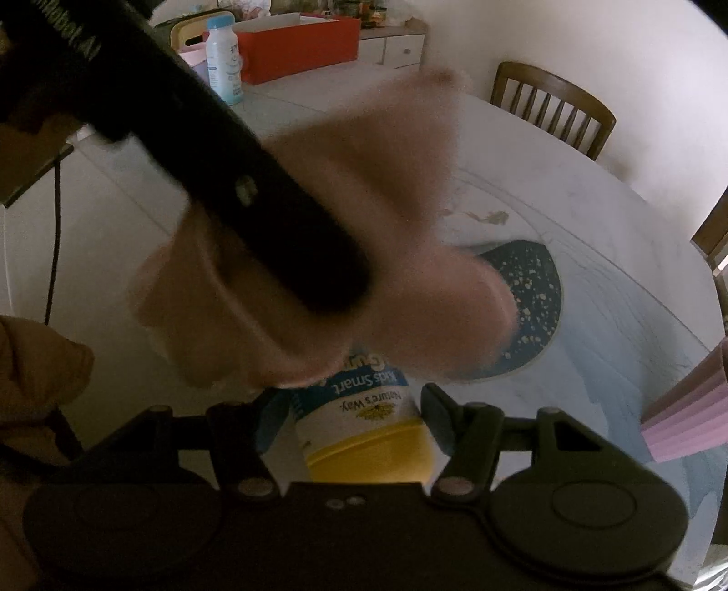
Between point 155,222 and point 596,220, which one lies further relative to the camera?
point 596,220

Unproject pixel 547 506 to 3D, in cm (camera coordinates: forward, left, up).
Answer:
(4.5, -3.3, -3.4)

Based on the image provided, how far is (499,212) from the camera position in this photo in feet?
1.090

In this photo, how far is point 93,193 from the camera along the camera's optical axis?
0.311 meters

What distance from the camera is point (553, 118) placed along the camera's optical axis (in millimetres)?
925

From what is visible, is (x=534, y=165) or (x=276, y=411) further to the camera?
(x=534, y=165)

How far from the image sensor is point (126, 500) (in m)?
0.043

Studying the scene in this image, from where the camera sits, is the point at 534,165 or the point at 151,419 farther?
the point at 534,165

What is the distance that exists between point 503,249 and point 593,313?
0.363 ft

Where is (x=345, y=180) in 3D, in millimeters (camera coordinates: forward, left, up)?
(74, 3, 30)

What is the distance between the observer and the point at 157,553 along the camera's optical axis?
0.034 meters

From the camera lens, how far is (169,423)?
76mm

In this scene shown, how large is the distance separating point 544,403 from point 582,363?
6.0cm

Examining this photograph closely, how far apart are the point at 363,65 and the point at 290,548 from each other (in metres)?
0.809

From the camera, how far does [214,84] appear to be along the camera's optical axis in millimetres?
412

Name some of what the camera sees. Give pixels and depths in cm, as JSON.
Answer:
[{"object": "round table", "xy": [614, 218], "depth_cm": 36.9}, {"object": "red box", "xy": [296, 46], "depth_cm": 48.9}, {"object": "small white bottle", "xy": [223, 59], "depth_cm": 37.5}]

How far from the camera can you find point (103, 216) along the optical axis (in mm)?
287

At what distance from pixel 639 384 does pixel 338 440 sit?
11.53 inches
